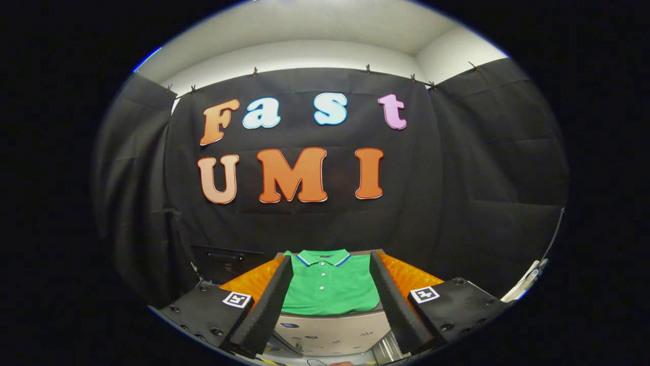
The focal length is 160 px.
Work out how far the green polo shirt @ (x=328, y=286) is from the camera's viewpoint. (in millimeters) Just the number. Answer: 315
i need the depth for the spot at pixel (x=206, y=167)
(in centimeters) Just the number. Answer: 81.8
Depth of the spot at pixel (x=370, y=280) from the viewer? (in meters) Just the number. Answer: 0.331
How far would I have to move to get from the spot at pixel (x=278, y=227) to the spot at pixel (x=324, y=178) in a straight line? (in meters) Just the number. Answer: 0.418
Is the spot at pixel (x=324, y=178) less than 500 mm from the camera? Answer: no
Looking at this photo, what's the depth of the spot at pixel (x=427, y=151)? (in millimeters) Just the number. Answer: 911
